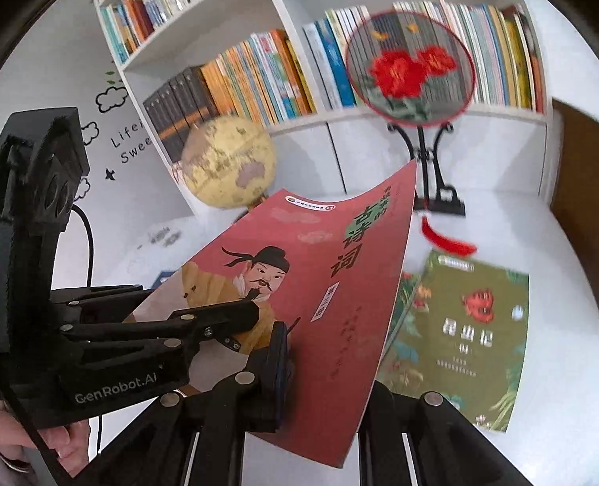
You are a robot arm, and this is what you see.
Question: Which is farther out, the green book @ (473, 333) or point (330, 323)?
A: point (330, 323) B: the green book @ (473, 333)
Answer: B

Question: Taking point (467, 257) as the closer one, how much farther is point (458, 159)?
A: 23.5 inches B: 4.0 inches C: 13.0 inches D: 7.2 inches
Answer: B

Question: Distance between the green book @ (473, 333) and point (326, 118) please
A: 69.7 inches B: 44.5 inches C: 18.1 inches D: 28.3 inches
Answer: C

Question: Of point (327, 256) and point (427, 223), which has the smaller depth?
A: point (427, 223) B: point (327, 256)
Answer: B

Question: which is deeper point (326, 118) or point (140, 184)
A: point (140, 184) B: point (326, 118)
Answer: A

